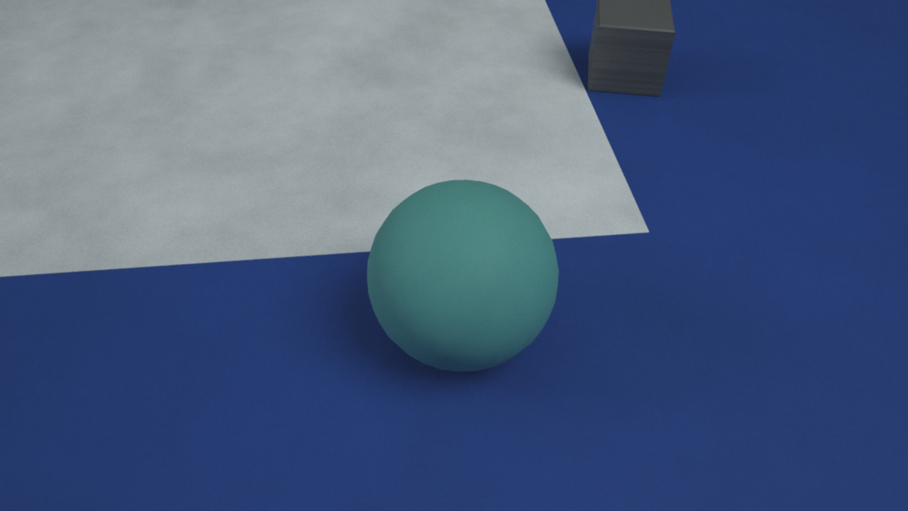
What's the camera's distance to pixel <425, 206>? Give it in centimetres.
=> 20.6
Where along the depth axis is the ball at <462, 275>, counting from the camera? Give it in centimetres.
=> 19.5
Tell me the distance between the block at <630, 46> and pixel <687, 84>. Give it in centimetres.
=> 4.2
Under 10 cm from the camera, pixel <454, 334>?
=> No
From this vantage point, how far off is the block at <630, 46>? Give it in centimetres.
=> 33.3
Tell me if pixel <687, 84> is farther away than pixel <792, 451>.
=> Yes
